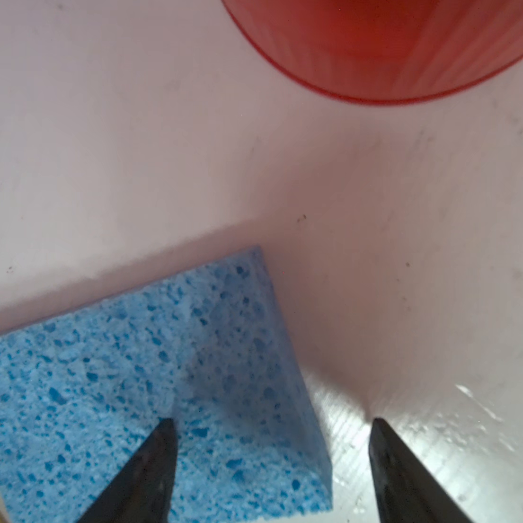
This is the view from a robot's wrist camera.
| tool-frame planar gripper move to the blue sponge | 6.6 centimeters left, 0.7 centimeters up |
